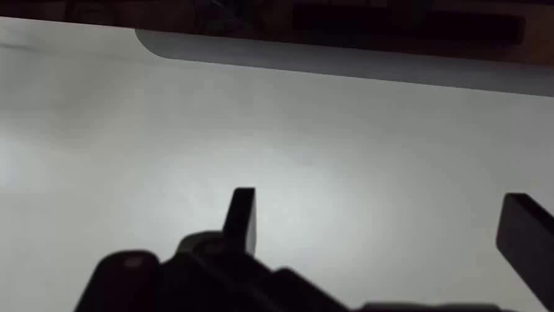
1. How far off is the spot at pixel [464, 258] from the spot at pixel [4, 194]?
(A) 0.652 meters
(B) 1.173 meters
(A) 0.652 meters
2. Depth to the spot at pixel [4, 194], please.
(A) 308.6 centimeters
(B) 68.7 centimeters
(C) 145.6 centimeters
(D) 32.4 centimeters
(B) 68.7 centimeters
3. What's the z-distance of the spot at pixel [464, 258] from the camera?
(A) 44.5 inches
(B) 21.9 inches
(B) 21.9 inches
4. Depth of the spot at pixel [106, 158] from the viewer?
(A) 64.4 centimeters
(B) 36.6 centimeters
(A) 64.4 centimeters
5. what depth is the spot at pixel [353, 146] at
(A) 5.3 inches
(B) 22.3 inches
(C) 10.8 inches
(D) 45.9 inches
(B) 22.3 inches
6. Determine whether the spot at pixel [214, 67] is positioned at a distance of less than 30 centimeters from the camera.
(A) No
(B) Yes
(A) No
